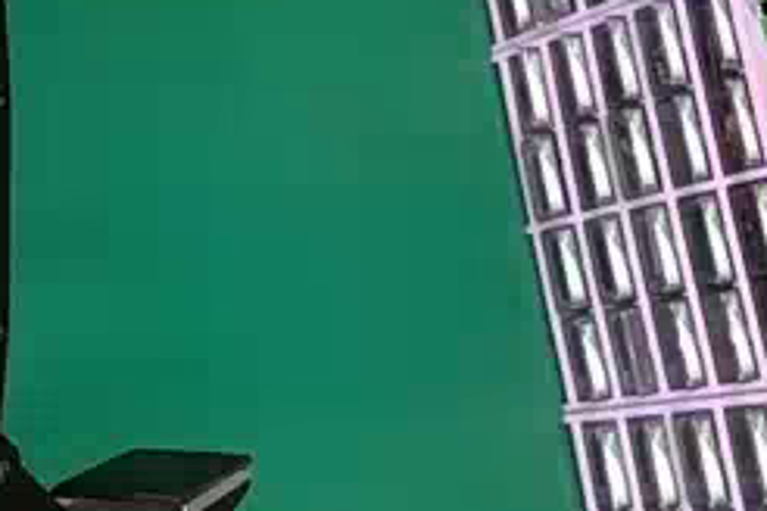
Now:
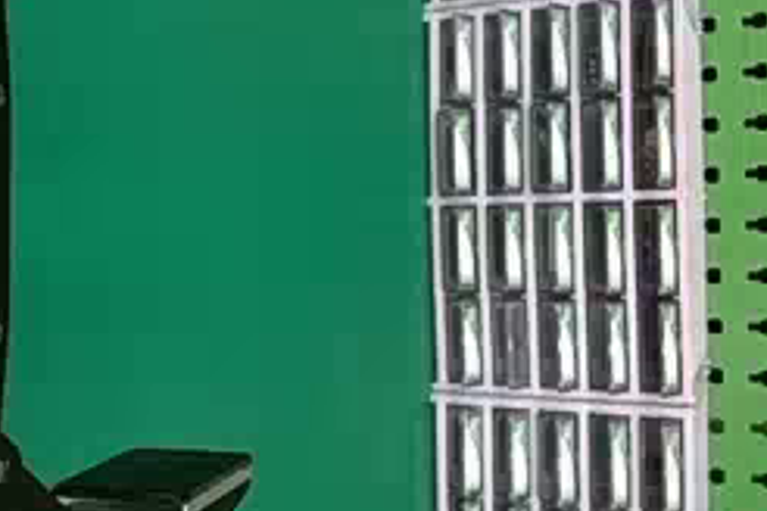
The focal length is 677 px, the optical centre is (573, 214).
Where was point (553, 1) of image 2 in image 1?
[609, 14]
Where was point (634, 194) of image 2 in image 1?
[726, 180]
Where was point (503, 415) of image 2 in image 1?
[639, 425]
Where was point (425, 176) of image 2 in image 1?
[520, 206]
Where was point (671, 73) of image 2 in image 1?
[738, 54]
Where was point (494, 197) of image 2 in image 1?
[589, 212]
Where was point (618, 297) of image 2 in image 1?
[730, 285]
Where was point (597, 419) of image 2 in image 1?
[733, 413]
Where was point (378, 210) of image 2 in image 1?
[483, 242]
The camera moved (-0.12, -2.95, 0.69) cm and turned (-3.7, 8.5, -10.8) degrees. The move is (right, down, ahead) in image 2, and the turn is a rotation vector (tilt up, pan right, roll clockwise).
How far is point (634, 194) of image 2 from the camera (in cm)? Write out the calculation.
In image 1: (726, 180)
Lens distortion: small
Corrected for the turn = (726, 180) rotated by (3.7, -8.5, 10.8) degrees = (632, 157)
Parallax in y = 157 - 194 = -37 px
Pixels from centre = 157 - 214 = -57 px
Depth = (focal length * move down - pixels from centre * move ahead) / parallax = (677 * (-2.95) - (-57) * 0.69) / (-37) = (-1997.15 - (-39.33)) / (-37) = -1957.82 / (-37) = 52.9 cm
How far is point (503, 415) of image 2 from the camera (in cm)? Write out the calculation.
In image 1: (639, 425)
Lens distortion: small
Corrected for the turn = (639, 425) rotated by (3.7, -8.5, 10.8) degrees = (503, 377)
Parallax in y = 377 - 415 = -38 px
Pixels from centre = 377 - 214 = 163 px
Depth = (focal length * move down - pixels from centre * move ahead) / parallax = (677 * (-2.95) - 163 * 0.69) / (-38) = (-1997.15 - 112.47) / (-38) = -2109.62 / (-38) = 55.5 cm
